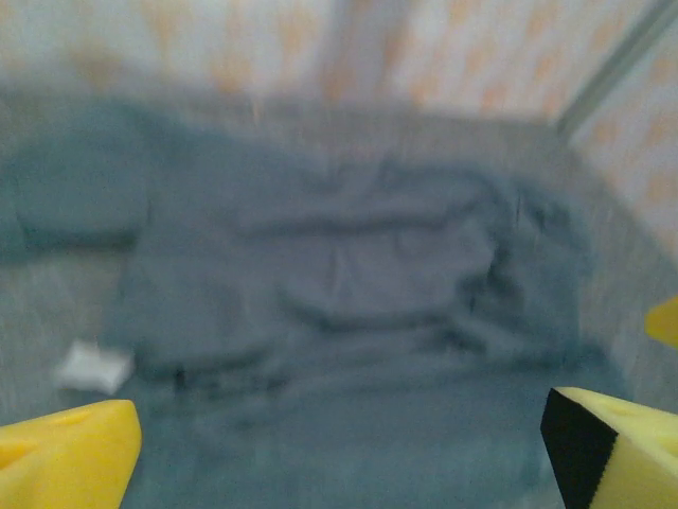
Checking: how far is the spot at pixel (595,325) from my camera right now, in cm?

About 47.6 cm from the camera.

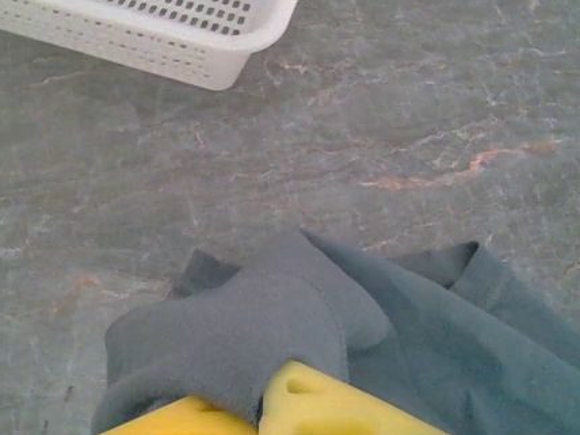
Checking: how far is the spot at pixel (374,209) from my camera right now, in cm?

About 41.2 cm from the camera.

